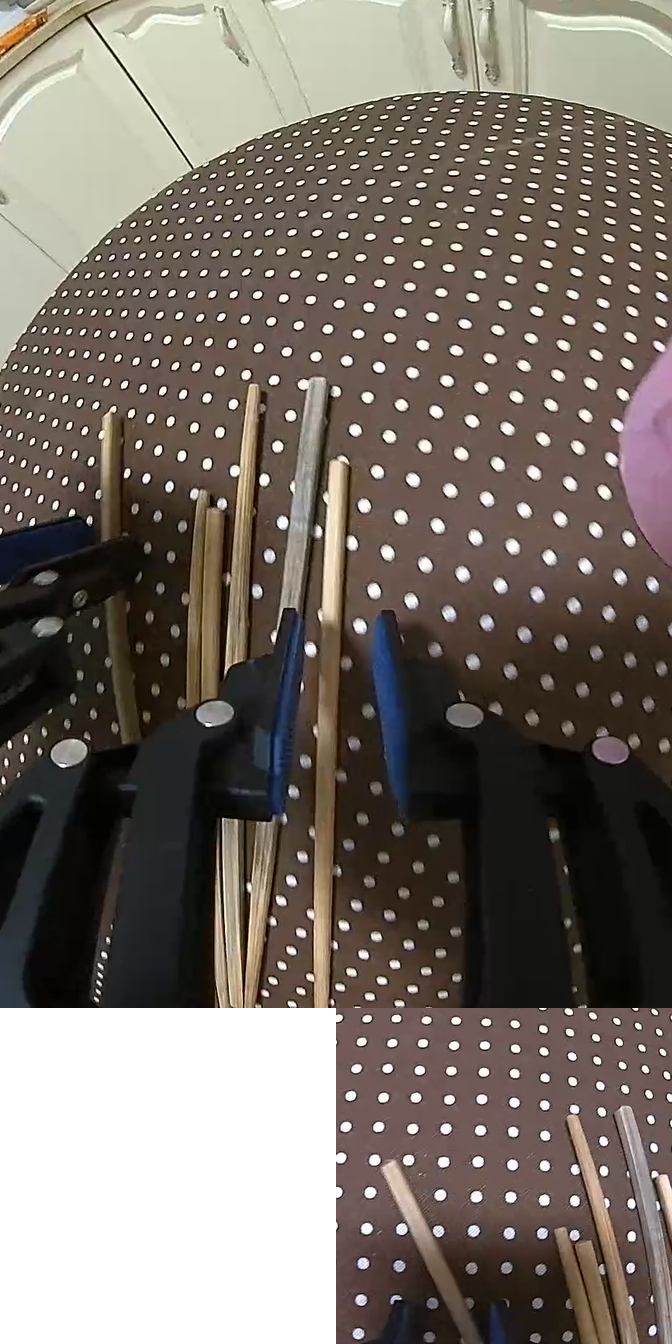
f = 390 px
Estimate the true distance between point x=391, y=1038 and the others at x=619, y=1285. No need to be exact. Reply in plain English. About 0.12 m.
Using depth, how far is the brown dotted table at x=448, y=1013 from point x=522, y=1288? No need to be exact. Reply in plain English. Estimated: 0.11 m.
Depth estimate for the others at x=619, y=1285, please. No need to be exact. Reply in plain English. Looks like 0.13 m.
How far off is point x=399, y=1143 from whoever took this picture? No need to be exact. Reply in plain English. Point x=399, y=1143 sits about 0.13 m away.
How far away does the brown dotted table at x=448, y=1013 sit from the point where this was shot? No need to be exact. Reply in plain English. Roughly 0.15 m.
